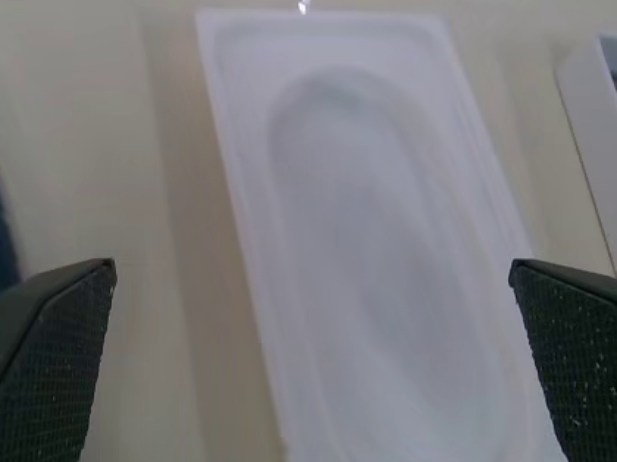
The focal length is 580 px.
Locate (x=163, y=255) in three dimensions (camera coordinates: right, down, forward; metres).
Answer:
(-0.039, 0.007, 0.154)

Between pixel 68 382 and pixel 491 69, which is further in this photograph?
pixel 491 69

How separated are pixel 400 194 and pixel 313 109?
3.9cm

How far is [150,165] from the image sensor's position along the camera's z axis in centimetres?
16.2

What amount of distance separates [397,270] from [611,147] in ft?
0.320

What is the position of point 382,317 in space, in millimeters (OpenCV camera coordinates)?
(22, 26, 174)

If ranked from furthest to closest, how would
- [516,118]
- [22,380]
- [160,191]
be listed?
1. [516,118]
2. [160,191]
3. [22,380]

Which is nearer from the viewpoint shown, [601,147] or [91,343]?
[91,343]

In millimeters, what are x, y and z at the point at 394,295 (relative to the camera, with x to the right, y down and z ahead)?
(26, 20, 178)

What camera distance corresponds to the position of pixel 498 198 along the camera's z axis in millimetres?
198

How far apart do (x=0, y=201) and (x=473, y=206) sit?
143 millimetres

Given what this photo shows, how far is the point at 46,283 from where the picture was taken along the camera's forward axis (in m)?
0.079

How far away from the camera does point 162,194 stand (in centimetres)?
16.0

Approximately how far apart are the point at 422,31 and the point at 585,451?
162 millimetres

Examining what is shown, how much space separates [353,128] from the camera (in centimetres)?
19.1

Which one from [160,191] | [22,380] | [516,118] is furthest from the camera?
[516,118]

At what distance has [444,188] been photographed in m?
0.197

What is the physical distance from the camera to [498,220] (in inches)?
7.66

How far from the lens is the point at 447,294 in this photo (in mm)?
184

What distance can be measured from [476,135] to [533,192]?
0.094ft

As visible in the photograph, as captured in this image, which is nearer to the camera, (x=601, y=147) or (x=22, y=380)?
(x=22, y=380)

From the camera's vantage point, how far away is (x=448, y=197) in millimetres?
196

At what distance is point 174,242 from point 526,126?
14.1cm
